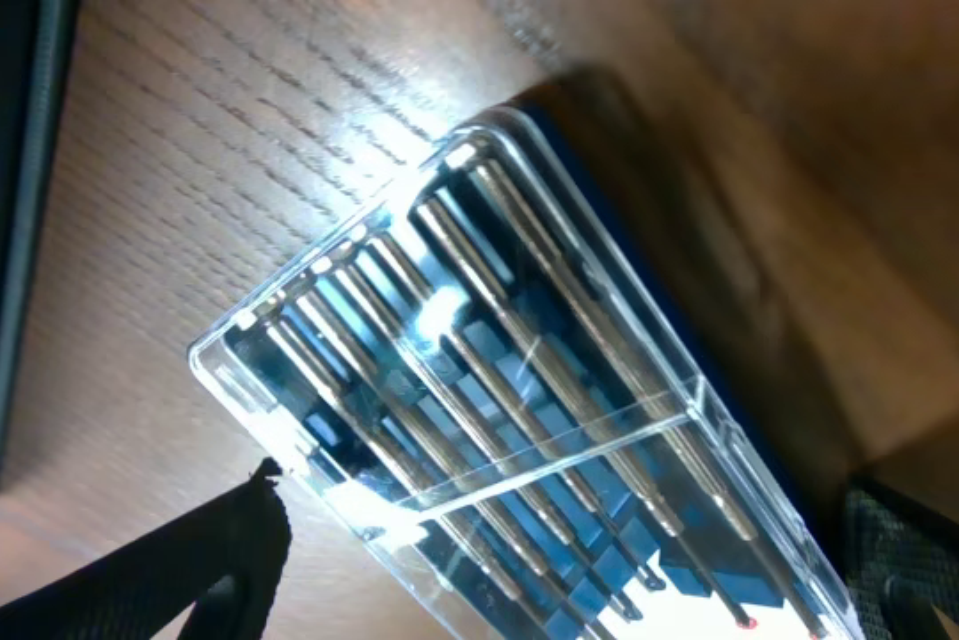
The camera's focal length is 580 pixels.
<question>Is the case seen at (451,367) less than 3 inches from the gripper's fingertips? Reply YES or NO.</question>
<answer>YES.</answer>
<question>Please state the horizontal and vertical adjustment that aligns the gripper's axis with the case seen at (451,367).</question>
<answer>0.6 inches left, 1.1 inches up.</answer>
